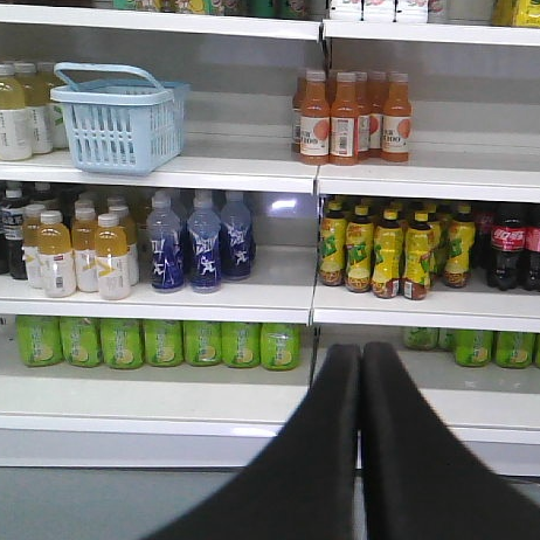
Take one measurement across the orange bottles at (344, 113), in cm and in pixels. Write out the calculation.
Actual span ≈ 19.4 cm
Edge pixels: (344, 71), (344, 164)
Apparent span = 164 − 71 = 93 px
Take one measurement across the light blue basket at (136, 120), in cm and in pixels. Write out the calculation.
Actual span ≈ 25.0 cm
Edge pixels: (62, 117), (183, 123)
Apparent span = √((183 − 62)² + (123 − 117)²) = 121 px
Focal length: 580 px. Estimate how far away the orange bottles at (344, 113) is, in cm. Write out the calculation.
Depth = focal length × actual span / apparent span = 580 × 19.4 / 93 = 121.0 cm
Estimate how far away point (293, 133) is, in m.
1.378
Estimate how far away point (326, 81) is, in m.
1.315
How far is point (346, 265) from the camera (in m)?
1.368
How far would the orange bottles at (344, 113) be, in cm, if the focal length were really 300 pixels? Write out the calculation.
Depth = focal length × actual span / apparent span = 300 × 19.4 / 93 = 62.6 cm
